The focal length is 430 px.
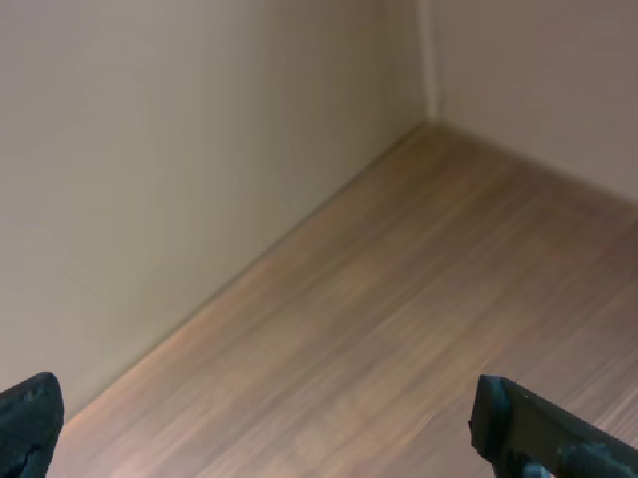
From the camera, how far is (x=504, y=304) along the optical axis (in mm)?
616

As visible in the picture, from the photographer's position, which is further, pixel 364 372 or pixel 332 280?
pixel 332 280

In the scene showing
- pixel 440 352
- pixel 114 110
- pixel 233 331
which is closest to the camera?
pixel 114 110

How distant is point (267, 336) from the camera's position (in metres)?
0.68

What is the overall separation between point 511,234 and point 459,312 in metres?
0.15

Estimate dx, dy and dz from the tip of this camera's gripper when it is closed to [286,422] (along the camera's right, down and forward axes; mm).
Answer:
(-36, 221, 501)

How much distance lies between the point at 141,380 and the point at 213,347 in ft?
0.45

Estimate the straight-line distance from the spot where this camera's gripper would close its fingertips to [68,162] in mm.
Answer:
502

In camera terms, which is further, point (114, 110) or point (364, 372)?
point (364, 372)

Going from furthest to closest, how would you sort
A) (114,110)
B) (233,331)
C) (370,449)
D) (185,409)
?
(233,331), (185,409), (370,449), (114,110)

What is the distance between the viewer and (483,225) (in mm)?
700

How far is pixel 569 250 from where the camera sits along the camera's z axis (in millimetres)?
637

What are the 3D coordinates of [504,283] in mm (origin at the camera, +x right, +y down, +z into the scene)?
(258, 63, 634)

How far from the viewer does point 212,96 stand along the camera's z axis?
561 mm

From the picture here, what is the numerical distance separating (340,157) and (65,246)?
467 millimetres

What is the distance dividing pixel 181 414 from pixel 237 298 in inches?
8.16

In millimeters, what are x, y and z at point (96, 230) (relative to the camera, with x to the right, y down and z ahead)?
(-300, -11, 552)

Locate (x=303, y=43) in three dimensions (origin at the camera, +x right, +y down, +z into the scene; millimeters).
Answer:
(-23, -277, 607)

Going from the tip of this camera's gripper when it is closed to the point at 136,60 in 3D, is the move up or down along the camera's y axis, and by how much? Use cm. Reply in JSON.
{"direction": "up", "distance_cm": 24.2}

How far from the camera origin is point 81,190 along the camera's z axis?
512 mm

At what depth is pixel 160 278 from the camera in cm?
66.0

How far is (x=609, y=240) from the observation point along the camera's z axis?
2.064 feet

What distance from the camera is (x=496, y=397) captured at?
92 millimetres

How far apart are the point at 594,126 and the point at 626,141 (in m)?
0.04

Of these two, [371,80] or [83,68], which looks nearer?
[83,68]

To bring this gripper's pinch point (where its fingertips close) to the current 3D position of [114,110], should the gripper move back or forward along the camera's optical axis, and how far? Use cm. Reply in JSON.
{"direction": "forward", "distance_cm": 39.6}

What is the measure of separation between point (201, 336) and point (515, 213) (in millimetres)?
542
